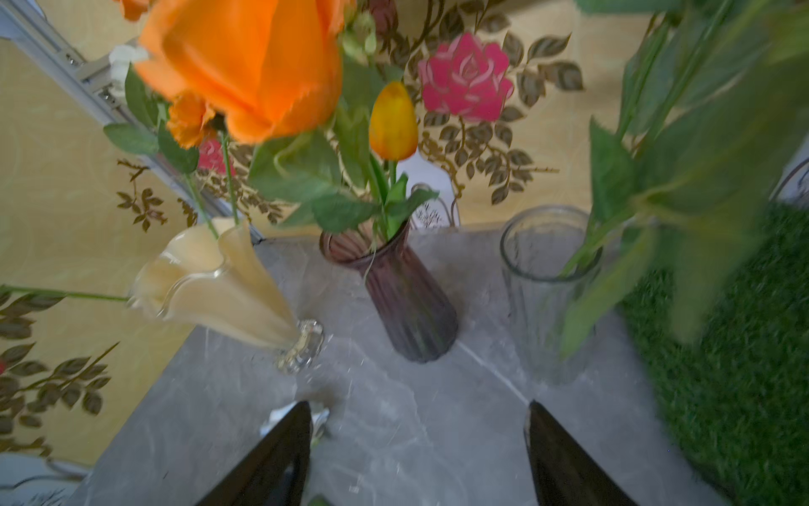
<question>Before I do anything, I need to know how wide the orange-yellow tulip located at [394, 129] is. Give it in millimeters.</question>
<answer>30</answer>
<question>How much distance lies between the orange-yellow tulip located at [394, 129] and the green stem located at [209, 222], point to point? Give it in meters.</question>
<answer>0.320</answer>
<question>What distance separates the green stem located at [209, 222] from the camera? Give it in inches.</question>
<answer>14.7</answer>
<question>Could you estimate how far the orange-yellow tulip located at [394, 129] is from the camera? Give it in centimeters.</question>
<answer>18.6</answer>
